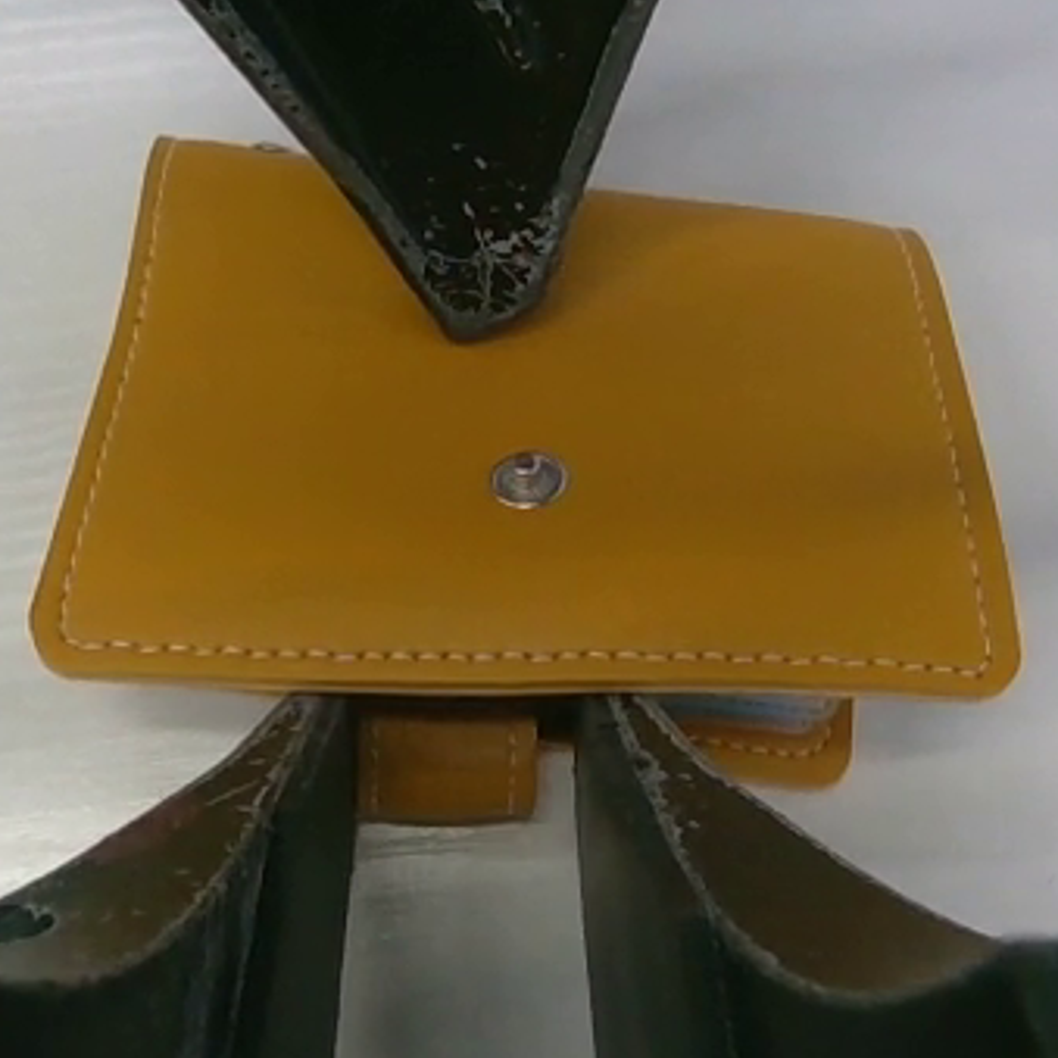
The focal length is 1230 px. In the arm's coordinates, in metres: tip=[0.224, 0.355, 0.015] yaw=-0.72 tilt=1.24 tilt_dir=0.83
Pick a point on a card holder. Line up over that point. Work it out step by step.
Card holder: pixel (538, 469)
Going straight down, the gripper lands at: (471, 691)
Gap right in the image ≈ 0.006 m
Gap up in the image ≈ 0.023 m
Image right, in the arm's axes = (cos(yaw), sin(yaw)) = (cos(-0.72), sin(-0.72)) = (0.752, -0.659)
Image up, in the arm's axes = (-sin(yaw), cos(yaw)) = (0.659, 0.752)
Move = gap right × image right + gap up × image up = 0.006 × (0.752, -0.659) + 0.023 × (0.659, 0.752) = (0.020, 0.013) m
Target = tip + move = (0.224, 0.355) + (0.020, 0.013) = (0.244, 0.368) m
Distance to move = √(0.020² + 0.013²) = 0.024 m
Lined up before the move (within 0.02 m)? 0.024 ≥ 0.02, so no
